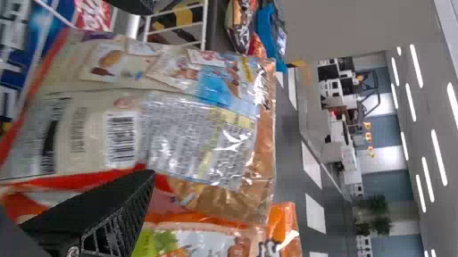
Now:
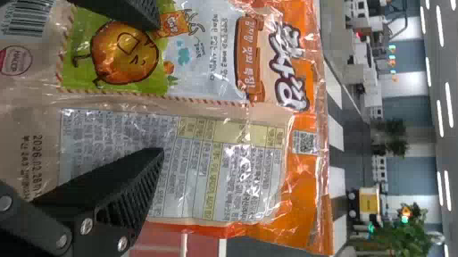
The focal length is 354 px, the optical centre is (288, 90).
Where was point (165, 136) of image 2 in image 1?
out of view
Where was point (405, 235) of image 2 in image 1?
out of view
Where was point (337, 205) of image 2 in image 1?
out of view
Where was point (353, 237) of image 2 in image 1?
out of view
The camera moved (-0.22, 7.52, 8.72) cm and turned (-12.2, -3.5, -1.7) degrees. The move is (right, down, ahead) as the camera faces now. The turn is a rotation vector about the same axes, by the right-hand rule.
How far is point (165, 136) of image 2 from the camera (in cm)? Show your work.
In image 1: out of view, so can't triangulate
Depth by eye ≈ 15.5 cm
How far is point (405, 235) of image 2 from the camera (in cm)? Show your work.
In image 1: out of view, so can't triangulate
Depth by eye ≈ 649.7 cm
